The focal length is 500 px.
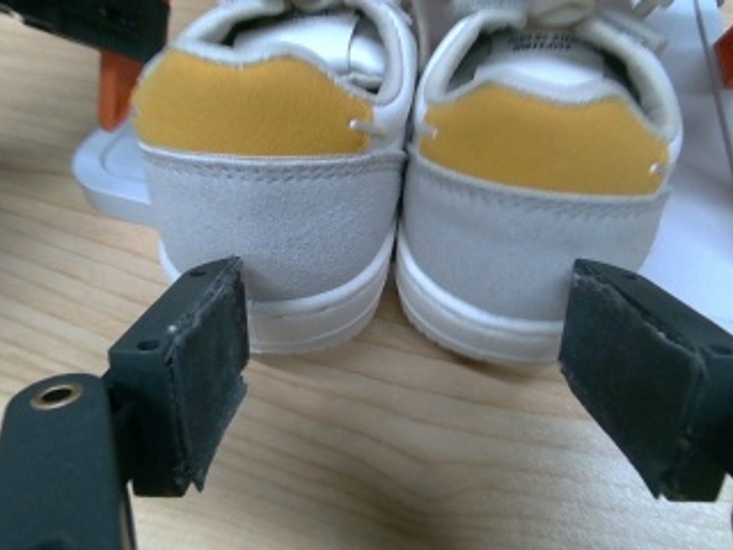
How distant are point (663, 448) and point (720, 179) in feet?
0.491

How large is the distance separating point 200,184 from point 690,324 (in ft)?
0.272

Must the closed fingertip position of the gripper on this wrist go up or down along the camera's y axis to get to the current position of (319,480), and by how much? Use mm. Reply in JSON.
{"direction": "down", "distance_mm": 43}

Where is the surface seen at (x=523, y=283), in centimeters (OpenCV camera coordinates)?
(3.1, 0.2, 9.9)

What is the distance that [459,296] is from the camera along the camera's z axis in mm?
106

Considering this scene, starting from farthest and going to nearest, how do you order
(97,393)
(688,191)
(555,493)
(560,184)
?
1. (688,191)
2. (555,493)
3. (560,184)
4. (97,393)

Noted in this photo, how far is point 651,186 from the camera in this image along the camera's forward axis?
89 mm

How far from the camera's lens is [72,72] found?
23.0 cm

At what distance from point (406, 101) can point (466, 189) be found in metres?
0.022

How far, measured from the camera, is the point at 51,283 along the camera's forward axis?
159 mm

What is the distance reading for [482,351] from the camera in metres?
0.113

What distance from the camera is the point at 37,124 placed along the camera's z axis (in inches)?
8.15

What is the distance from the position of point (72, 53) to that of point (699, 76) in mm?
294

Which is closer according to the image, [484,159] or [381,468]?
[484,159]

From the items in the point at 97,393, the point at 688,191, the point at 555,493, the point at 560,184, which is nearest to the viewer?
the point at 97,393

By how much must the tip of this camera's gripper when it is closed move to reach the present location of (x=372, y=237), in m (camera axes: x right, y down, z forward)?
(-0.007, -0.016, -0.008)

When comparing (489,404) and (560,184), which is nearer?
(560,184)

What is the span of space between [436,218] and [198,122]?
0.175 feet

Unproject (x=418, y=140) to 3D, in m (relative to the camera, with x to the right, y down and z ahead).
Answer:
(0.011, -0.028, 0.105)

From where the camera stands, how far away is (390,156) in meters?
0.109

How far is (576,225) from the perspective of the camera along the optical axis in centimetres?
9.1

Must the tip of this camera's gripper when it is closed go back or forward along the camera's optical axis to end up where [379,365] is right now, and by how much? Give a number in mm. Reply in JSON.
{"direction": "forward", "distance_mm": 31}

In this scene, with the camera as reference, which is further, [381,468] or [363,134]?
[381,468]

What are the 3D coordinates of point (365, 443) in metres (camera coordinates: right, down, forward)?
(0.000, 0.044, 0.130)

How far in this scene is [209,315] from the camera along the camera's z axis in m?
0.077

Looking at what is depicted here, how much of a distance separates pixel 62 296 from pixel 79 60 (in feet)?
0.469

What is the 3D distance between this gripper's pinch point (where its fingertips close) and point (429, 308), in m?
0.006
